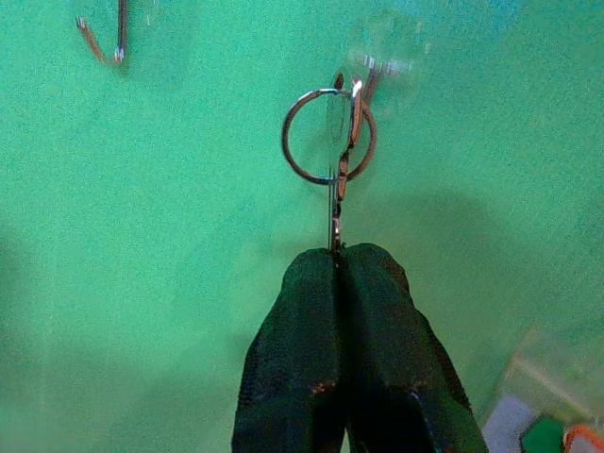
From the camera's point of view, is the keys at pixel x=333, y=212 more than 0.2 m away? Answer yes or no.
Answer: no
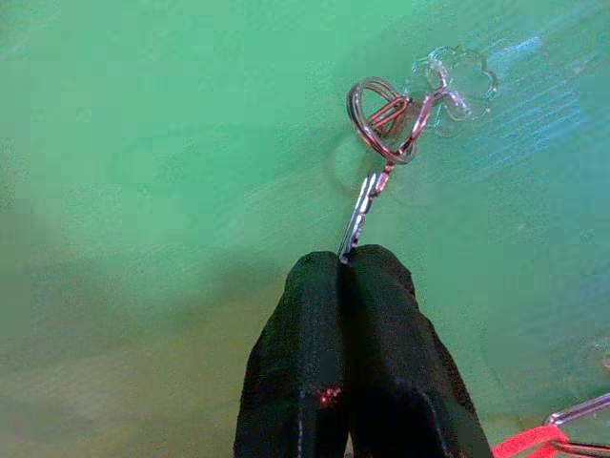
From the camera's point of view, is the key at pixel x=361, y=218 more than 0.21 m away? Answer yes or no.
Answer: no
